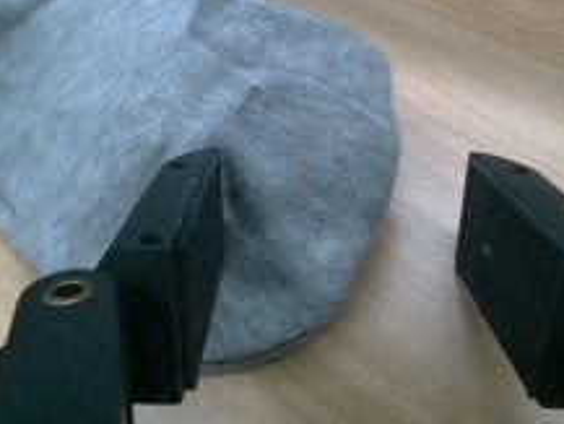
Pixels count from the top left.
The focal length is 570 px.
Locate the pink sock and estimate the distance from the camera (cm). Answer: Not found.
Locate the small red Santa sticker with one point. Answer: Not in the image.
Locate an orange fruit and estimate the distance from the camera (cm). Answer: No orange fruit in this image.
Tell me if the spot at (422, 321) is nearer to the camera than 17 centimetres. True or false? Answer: True.
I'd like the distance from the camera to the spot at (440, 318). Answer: About 10.5 centimetres.
